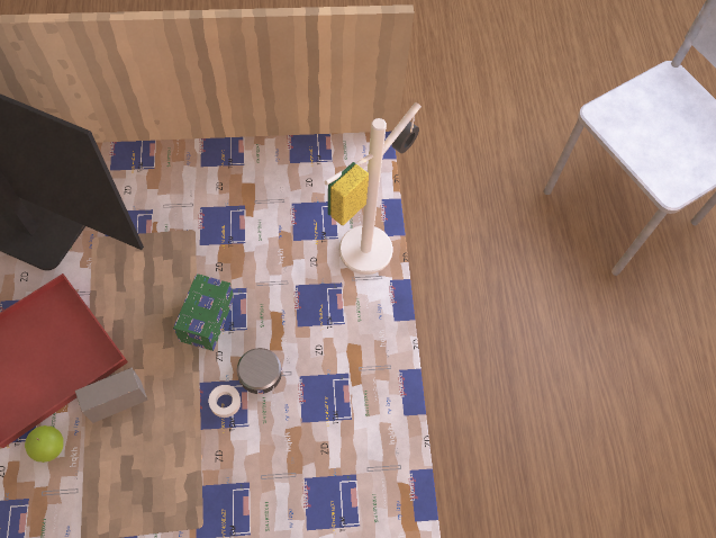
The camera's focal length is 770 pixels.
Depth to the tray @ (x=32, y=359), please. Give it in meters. 1.50
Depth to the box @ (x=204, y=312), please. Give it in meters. 1.48
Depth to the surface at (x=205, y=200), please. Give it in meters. 1.68
